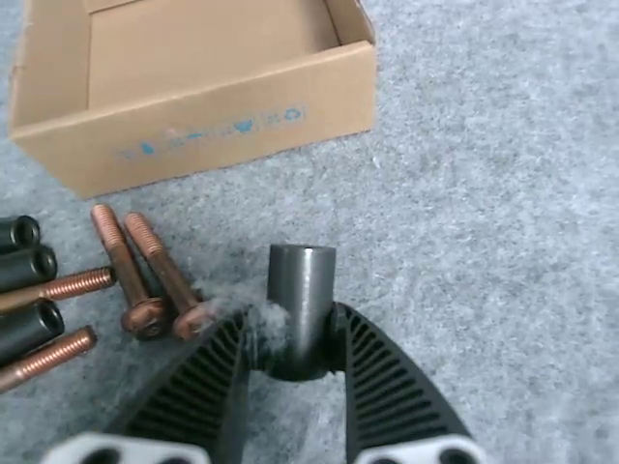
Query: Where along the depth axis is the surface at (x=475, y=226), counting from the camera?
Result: roughly 19.1 cm
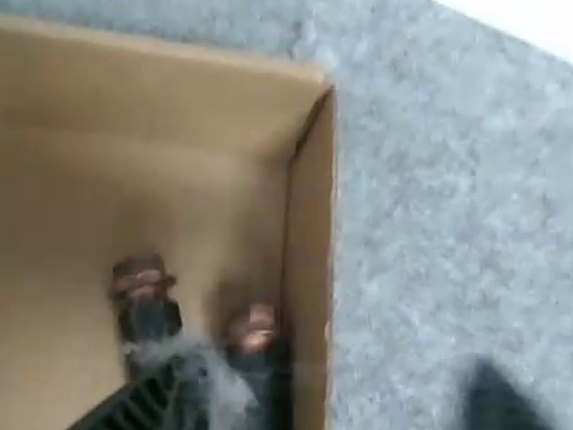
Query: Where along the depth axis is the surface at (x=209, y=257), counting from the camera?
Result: roughly 21.3 cm
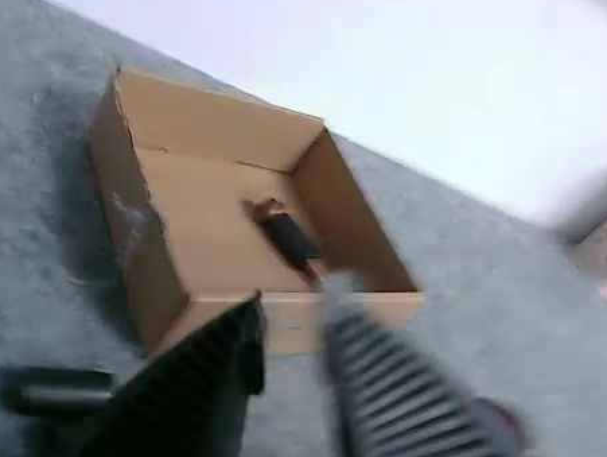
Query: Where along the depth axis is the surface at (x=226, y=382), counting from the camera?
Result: roughly 10.5 cm
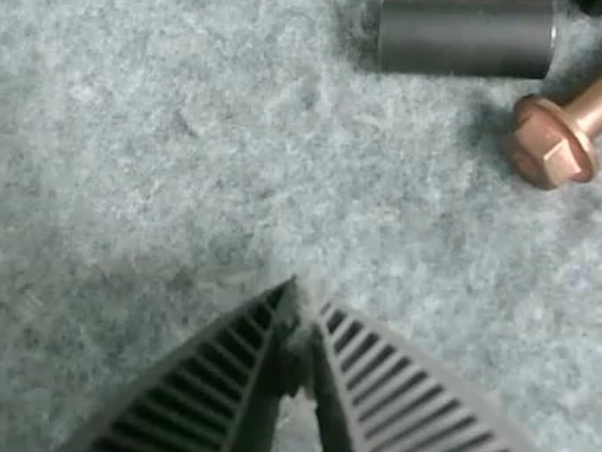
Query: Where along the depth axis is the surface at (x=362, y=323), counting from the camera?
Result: roughly 11.6 cm
